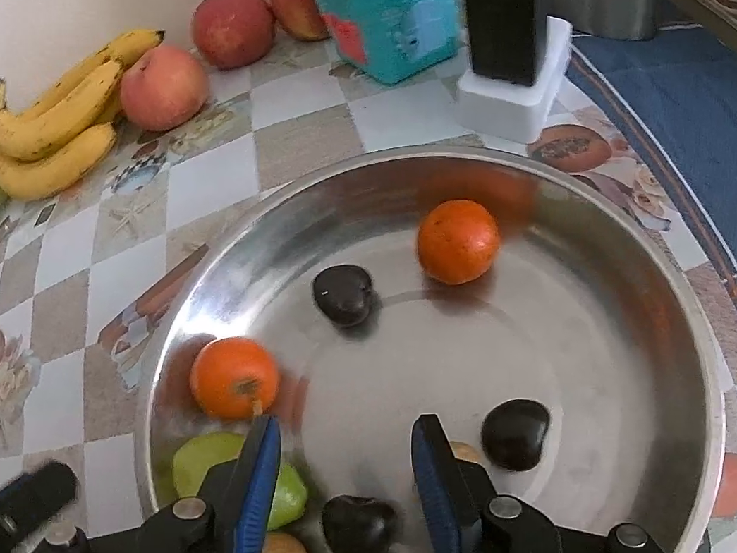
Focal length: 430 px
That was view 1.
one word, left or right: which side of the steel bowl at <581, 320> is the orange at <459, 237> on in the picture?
left
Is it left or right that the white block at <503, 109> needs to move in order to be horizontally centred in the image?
left
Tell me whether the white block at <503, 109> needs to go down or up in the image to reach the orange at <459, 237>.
down
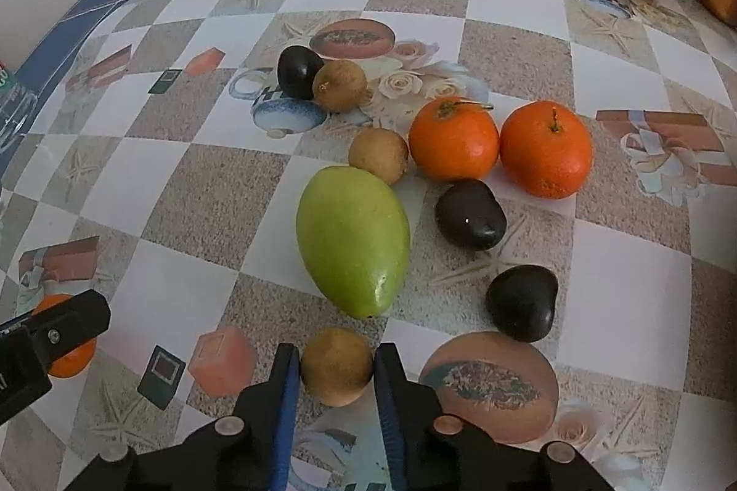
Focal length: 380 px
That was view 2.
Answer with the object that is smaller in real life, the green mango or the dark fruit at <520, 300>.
the dark fruit
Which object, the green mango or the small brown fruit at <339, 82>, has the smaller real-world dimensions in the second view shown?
the small brown fruit
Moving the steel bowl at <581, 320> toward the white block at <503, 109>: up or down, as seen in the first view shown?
up
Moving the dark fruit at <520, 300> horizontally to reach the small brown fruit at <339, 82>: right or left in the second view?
left
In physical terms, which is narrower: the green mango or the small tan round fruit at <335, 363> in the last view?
the small tan round fruit
